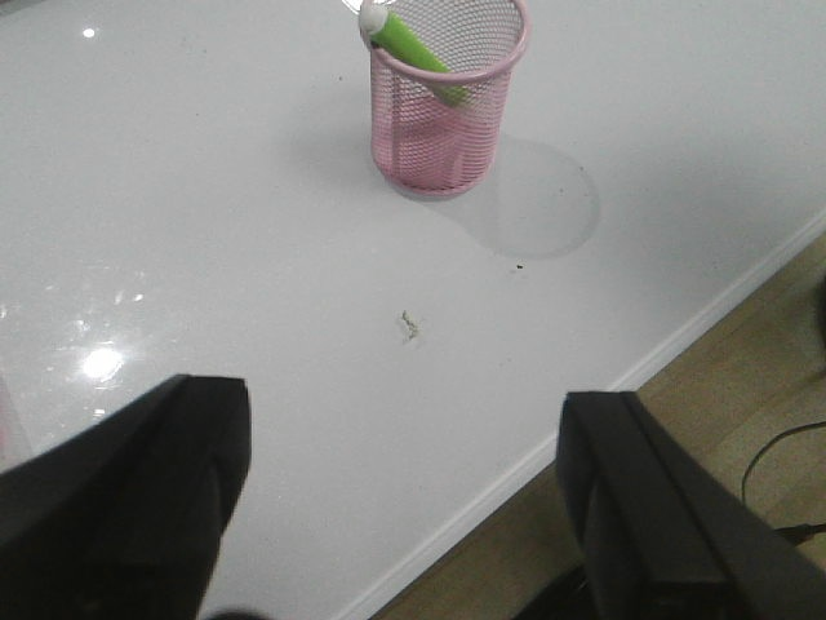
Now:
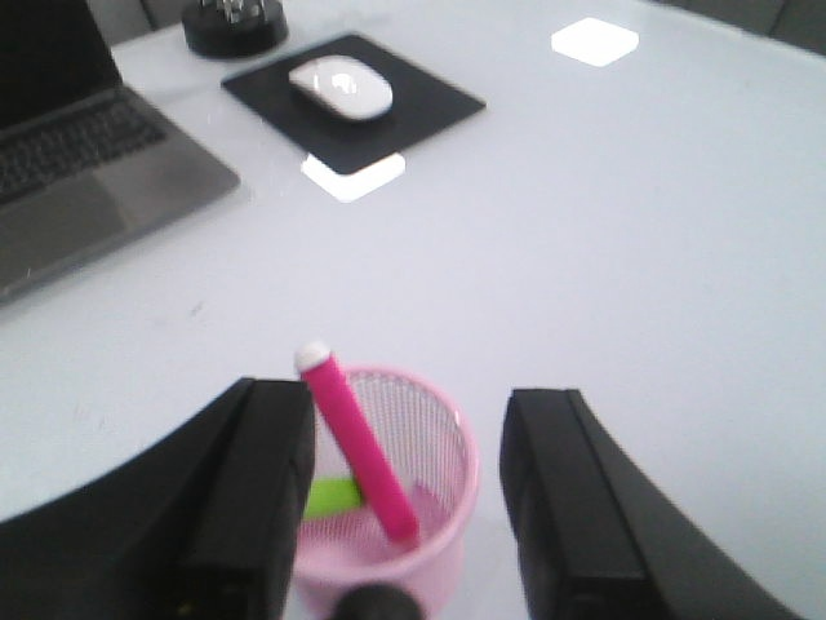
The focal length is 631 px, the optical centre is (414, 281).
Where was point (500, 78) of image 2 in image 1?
out of view
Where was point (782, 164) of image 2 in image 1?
out of view
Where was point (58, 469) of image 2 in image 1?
[177, 71]
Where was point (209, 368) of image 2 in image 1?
[290, 19]
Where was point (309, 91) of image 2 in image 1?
out of view
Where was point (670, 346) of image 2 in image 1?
[666, 40]
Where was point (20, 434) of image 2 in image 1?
[143, 46]
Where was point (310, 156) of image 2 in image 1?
out of view
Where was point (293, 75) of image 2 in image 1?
out of view
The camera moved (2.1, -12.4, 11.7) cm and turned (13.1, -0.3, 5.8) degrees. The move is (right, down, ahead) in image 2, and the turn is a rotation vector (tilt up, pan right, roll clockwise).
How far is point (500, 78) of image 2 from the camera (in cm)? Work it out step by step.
Match in image 1: out of view, so can't triangulate
Depth: about 59.7 cm
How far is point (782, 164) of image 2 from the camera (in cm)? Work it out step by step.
Match in image 1: out of view, so can't triangulate
Depth: about 49.8 cm
